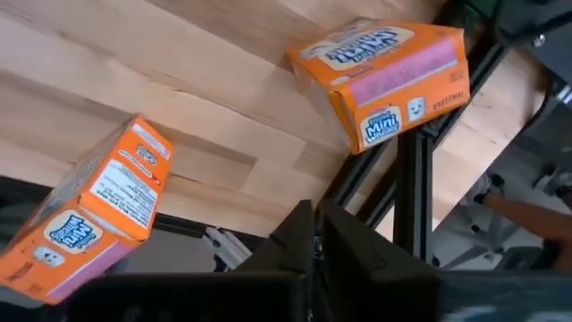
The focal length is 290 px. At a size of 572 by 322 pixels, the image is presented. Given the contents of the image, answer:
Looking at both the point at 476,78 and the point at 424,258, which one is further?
the point at 476,78

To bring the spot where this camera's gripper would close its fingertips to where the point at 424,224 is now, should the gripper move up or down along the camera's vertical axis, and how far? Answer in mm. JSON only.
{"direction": "down", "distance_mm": 28}

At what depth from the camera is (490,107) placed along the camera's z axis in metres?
0.315

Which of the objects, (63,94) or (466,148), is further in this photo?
(466,148)

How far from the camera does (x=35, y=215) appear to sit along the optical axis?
6.91 inches

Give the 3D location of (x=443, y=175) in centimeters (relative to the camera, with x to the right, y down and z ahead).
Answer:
(18.4, 1.8, 35.0)

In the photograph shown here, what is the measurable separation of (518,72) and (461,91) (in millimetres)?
216

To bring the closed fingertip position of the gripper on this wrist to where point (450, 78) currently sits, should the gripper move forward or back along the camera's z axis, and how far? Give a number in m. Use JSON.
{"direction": "forward", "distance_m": 0.037}

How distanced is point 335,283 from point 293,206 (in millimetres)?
248

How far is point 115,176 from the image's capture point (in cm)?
16.9

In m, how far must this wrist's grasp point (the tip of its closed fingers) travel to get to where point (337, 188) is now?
0.209

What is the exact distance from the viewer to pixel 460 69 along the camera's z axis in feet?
0.477

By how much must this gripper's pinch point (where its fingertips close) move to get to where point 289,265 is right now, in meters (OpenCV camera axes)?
(-0.011, 0.003, -0.049)

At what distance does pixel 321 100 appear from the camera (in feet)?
0.569

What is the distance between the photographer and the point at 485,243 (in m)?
1.613

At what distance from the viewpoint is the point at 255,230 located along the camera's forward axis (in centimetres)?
33.4

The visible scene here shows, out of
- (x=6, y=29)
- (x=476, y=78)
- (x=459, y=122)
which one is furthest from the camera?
(x=459, y=122)

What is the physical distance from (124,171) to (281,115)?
140 mm

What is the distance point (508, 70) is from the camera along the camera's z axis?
0.970 feet

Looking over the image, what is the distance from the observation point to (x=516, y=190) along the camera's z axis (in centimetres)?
148.4

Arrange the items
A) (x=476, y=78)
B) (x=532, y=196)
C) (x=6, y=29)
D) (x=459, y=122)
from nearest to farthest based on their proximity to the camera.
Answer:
(x=6, y=29) → (x=476, y=78) → (x=459, y=122) → (x=532, y=196)

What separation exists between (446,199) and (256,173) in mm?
248

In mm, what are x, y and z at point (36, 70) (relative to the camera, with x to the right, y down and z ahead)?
(-190, -67, 213)

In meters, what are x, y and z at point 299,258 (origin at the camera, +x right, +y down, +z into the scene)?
(0.002, 0.021, 0.063)

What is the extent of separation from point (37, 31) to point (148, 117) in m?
0.090

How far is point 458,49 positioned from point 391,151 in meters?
0.171

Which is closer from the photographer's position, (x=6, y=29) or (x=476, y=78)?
(x=6, y=29)
